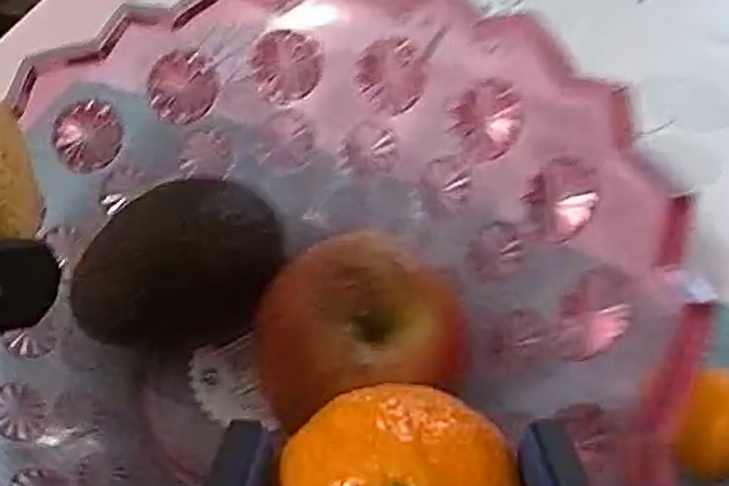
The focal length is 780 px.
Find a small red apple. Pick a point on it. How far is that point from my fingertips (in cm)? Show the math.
Where the fingertips would meet: at (401, 453), depth: about 12.9 cm
Small red apple: at (353, 313), depth: about 21.3 cm
Forward = object depth - fingertip depth = 21.3 - 12.9 = 8.4 cm
Right of the fingertips: about -1.3 cm
Down from the fingertips: about -1.6 cm
Distance = sqrt(forward^2 + right^2 + down^2) = sqrt(8.4^2 + (-1.3)^2 + (-1.6)^2) = 8.6 cm
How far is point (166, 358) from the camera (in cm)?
27.5
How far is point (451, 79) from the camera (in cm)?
27.9
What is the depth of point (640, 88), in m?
0.333
